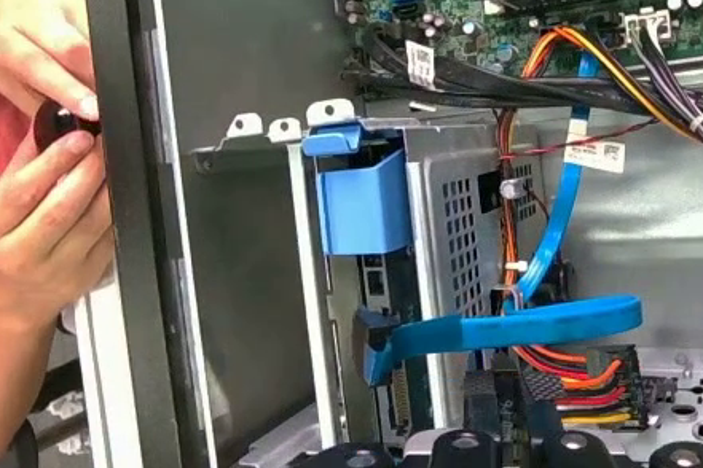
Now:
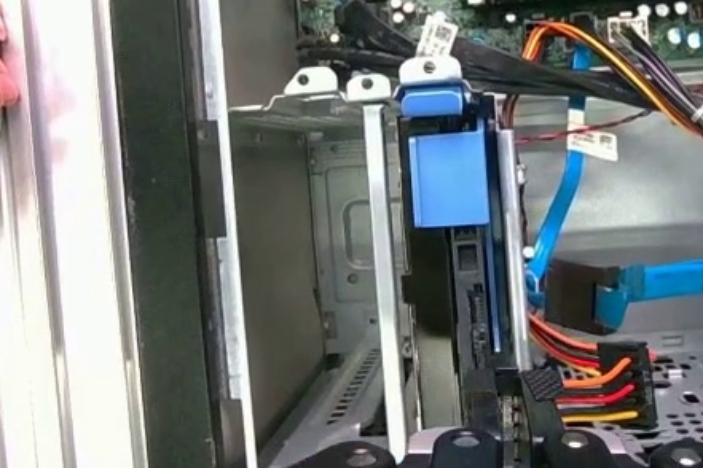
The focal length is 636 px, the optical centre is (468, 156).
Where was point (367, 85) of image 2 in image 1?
[284, 127]
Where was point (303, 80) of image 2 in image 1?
[239, 124]
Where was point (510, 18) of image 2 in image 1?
[533, 23]
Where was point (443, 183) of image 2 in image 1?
[347, 215]
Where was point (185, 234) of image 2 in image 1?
[148, 256]
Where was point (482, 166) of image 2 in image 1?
[378, 199]
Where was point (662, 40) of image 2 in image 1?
[702, 32]
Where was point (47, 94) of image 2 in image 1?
hidden
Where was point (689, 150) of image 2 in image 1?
out of view
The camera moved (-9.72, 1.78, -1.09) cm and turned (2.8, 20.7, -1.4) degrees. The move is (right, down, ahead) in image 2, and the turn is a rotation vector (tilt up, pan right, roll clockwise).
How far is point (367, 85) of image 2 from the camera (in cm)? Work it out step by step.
In image 1: (284, 127)
Lens distortion: small
With the camera's turn undone = (284, 127) rotated by (-2.8, -20.7, 1.4) degrees = (-7, 147)
Shift in x = -7 - 367 = -374 px
Pixels from centre = -7 - 468 = -475 px
Depth = (focal length × move right - pixels from centre × move ahead) / shift = (636 × (-9.72) - (-475) × (-1.09)) / (-374) = (-6181.92 - 517.75) / (-374) = -6699.67 / (-374) = 17.9 cm
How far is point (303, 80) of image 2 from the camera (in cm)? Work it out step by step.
In image 1: (239, 124)
Lens distortion: small
With the camera's turn undone = (239, 124) rotated by (-2.8, -20.7, 1.4) degrees = (-74, 141)
Shift in x = -74 - 303 = -377 px
Pixels from centre = -74 - 468 = -542 px
Depth = (focal length × move right - pixels from centre × move ahead) / shift = (636 × (-9.72) - (-542) × (-1.09)) / (-377) = (-6181.92 - 590.78) / (-377) = -6772.7 / (-377) = 18.0 cm
